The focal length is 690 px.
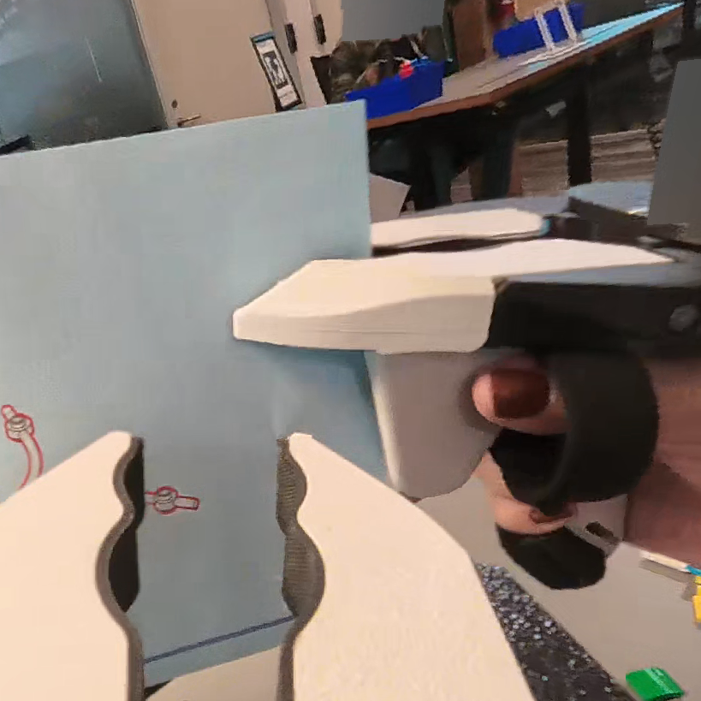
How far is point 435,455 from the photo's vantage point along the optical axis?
0.18 metres

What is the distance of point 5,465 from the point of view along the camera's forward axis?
0.15 m

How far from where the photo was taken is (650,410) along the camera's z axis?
0.17 metres

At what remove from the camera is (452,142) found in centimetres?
293.7

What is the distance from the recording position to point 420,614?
0.09m

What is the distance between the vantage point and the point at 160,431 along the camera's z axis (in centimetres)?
16.3

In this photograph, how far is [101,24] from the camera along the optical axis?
387.2cm

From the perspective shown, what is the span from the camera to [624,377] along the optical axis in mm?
165

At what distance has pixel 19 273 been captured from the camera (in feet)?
0.48
